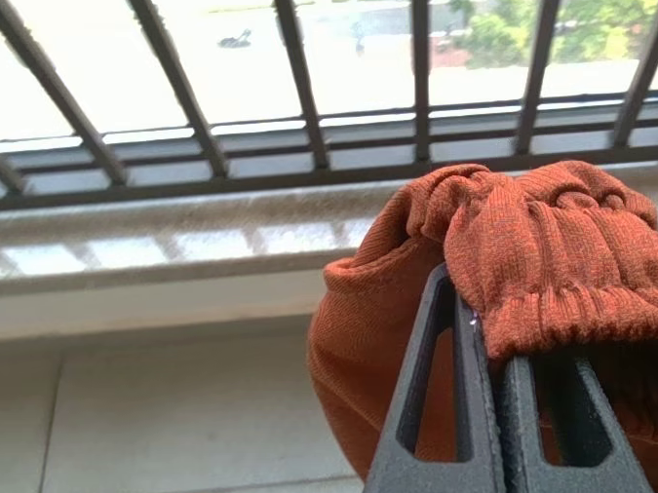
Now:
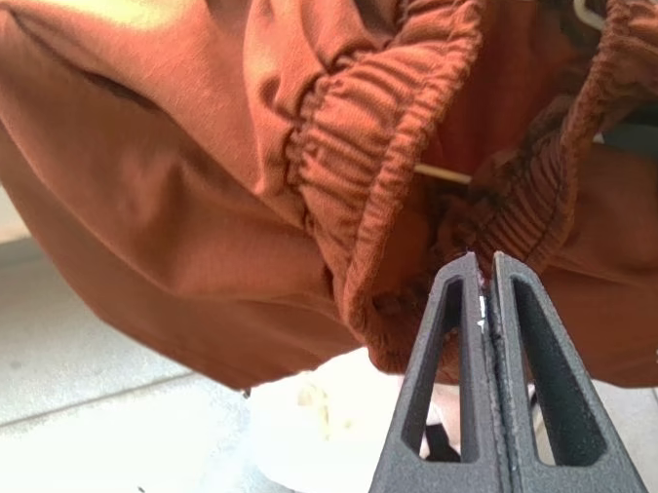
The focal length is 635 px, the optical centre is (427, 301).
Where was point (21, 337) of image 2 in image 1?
[221, 410]
